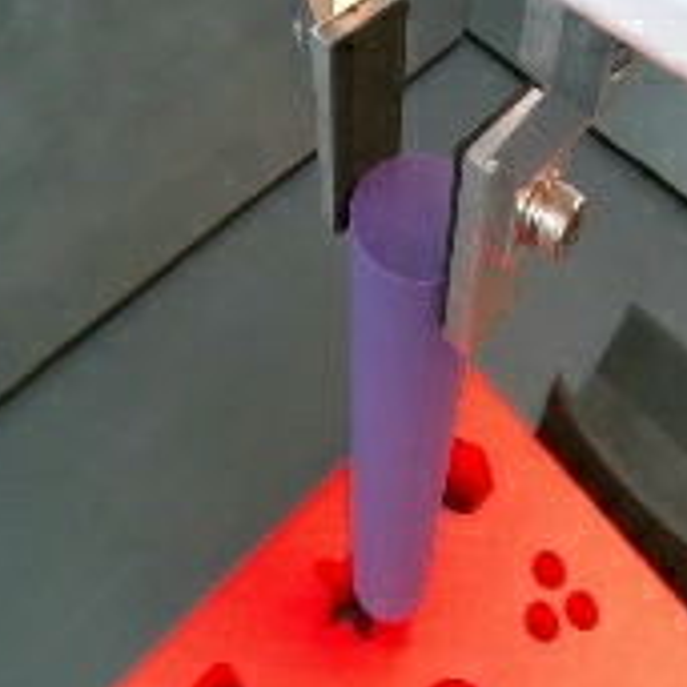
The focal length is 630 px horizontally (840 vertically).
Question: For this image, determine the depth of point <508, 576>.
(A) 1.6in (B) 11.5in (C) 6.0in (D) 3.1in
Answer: B

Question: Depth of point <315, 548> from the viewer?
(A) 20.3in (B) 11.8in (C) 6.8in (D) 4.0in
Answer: B

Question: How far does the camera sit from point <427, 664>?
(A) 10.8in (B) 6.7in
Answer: A

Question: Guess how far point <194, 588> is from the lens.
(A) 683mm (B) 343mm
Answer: B

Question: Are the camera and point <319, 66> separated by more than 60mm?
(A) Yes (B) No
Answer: A

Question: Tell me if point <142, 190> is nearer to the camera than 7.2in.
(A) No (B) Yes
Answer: A

